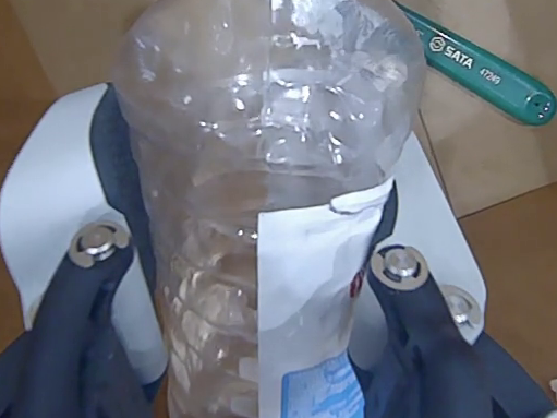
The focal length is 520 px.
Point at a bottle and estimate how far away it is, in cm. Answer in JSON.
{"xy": [268, 84], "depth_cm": 8.7}
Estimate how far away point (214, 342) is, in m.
0.11
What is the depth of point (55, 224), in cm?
9.5
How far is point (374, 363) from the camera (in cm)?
9.3
